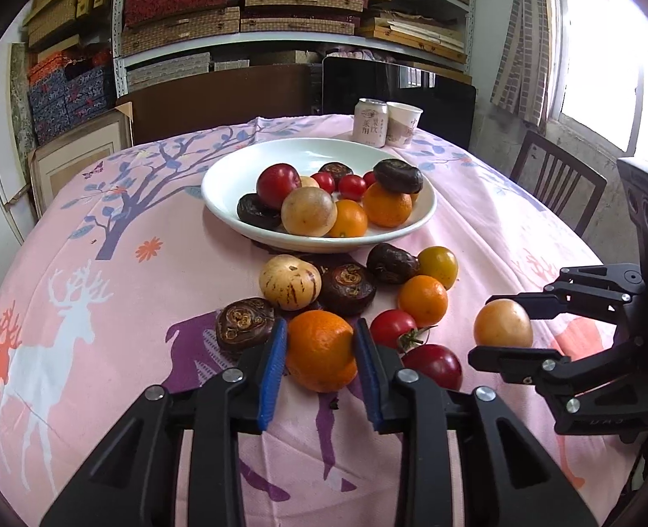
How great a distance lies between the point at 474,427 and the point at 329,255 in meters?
0.176

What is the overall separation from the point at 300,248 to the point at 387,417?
0.145 meters

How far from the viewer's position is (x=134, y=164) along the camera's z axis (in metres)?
0.370

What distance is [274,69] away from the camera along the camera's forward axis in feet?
2.923

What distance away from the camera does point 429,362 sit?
123 mm

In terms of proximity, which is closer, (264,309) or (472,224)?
(264,309)

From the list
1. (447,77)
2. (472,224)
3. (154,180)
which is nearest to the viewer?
(472,224)

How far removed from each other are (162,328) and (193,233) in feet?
0.361

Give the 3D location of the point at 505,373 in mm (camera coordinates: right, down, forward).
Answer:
(97, 58, 105)

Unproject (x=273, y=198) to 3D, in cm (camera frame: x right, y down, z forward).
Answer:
(-4.0, -5.2, 19.9)

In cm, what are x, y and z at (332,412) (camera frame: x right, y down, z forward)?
(0.5, 8.5, 13.2)

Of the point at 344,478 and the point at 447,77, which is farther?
the point at 447,77

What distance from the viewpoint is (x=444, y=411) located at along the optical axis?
0.196 feet

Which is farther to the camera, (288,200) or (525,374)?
(288,200)

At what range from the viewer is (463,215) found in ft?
0.956

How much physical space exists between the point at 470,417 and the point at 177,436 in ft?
0.305

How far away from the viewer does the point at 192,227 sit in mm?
242

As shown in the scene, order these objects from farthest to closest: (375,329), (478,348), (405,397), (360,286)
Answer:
(360,286) > (375,329) > (478,348) > (405,397)

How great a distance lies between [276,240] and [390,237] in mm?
85

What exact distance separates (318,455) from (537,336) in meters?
0.196

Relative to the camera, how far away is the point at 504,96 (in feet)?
3.179

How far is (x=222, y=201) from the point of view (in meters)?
0.241

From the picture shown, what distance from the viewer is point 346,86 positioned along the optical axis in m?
0.965
